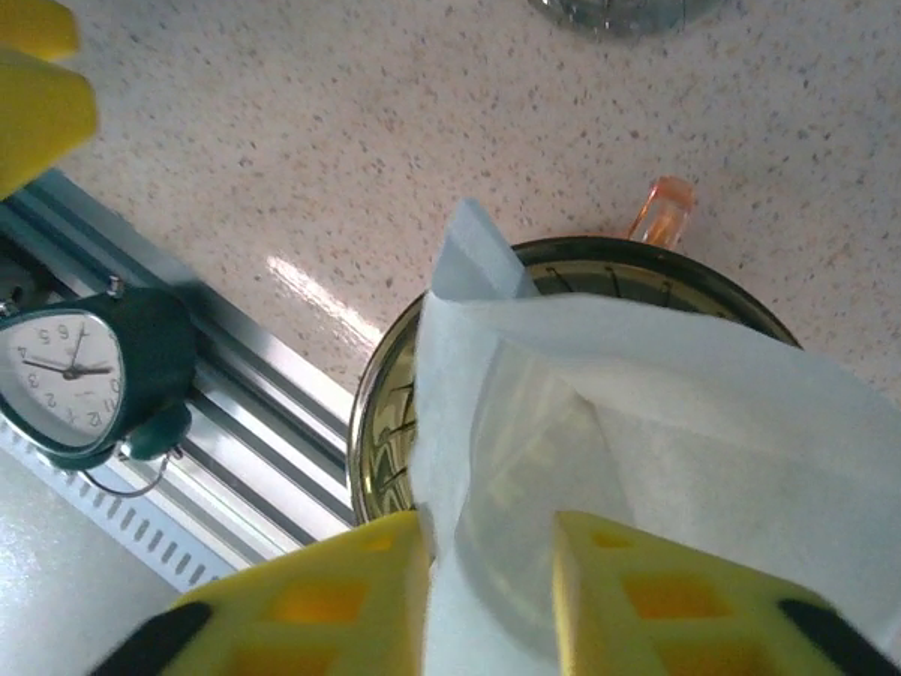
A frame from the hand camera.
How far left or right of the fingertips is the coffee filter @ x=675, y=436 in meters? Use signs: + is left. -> -0.037
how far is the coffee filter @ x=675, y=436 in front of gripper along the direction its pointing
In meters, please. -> 0.028
